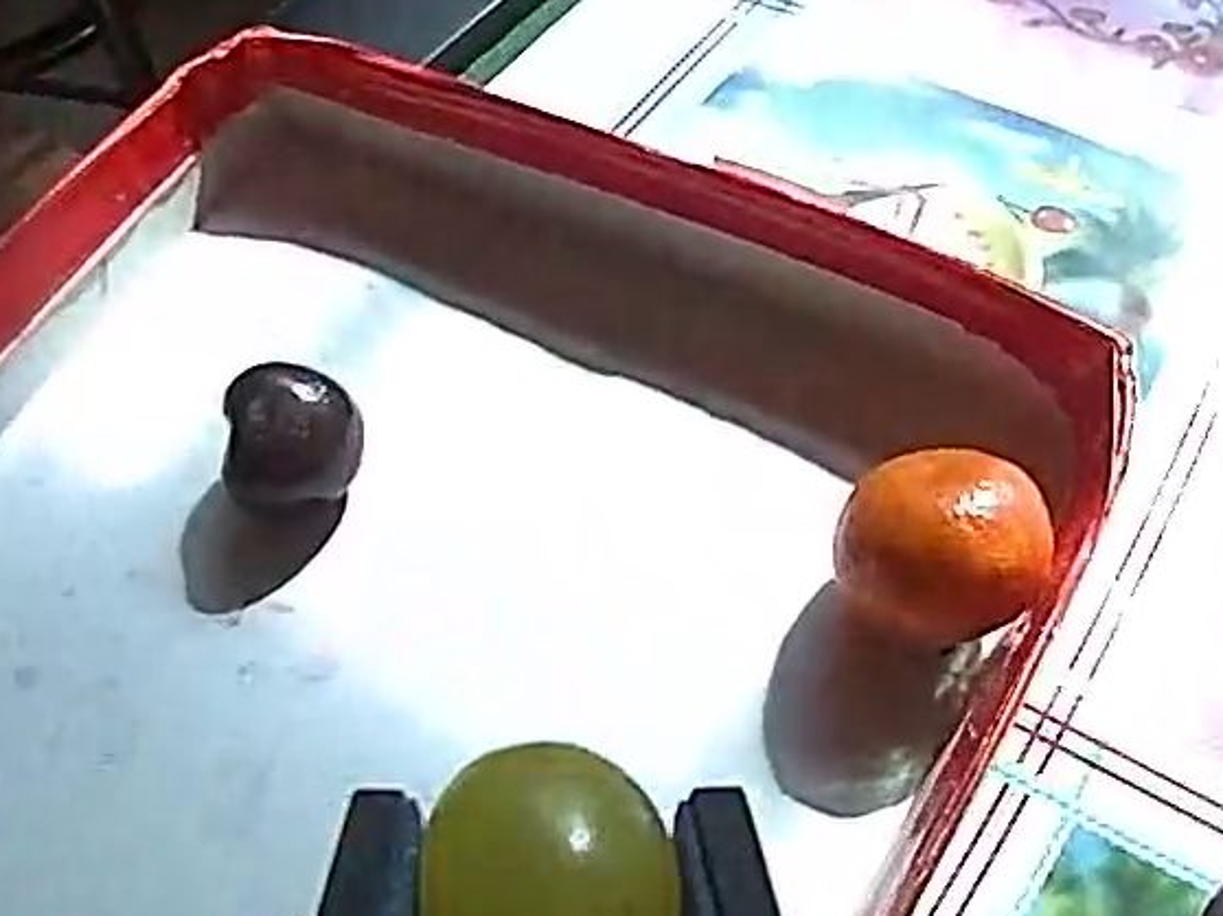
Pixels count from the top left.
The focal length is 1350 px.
Question: Wedging a spacer between the tangerine at x=947, y=531 and the green grape at x=546, y=857, should it be placed just left or right of the green grape at x=546, y=857 in the image?
Answer: right

Question: If the green grape at x=546, y=857 tows the tangerine at x=947, y=531 behind it, which way is the pair heading in the image, left or right?
Answer: left

